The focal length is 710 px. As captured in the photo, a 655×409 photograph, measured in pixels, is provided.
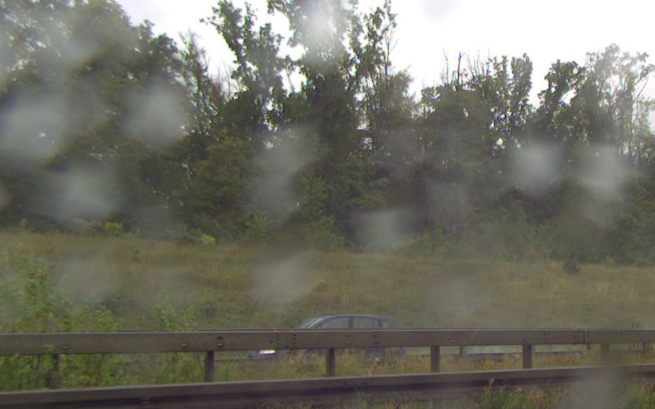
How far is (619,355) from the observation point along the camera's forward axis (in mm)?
10260

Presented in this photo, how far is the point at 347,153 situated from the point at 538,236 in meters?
17.8

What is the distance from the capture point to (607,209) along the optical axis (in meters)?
66.1

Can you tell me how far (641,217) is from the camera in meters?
65.5

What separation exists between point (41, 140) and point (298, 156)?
56.9ft

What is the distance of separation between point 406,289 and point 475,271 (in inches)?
274

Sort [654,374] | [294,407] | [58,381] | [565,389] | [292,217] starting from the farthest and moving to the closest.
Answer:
1. [292,217]
2. [654,374]
3. [565,389]
4. [294,407]
5. [58,381]

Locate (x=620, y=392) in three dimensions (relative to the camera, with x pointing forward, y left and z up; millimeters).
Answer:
(8222, -3615, -2196)

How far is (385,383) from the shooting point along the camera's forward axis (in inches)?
288

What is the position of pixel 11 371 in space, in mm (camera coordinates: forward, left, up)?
(6108, 2583, -1342)

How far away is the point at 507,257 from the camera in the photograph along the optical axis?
47.6 metres

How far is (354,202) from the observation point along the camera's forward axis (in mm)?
56375

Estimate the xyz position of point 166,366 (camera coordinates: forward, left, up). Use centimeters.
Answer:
(683, 152, -148)

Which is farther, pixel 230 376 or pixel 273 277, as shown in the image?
pixel 273 277

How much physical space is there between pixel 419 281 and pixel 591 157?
147 feet

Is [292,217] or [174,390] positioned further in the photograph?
[292,217]

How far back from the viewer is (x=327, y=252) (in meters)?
41.1

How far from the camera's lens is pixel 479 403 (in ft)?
24.9

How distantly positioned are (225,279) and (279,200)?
61.6 feet

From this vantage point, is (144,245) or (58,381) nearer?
(58,381)

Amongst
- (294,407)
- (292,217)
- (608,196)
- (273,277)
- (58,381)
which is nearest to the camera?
(58,381)

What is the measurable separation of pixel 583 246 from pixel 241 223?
35.4 m

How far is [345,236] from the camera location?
181 feet
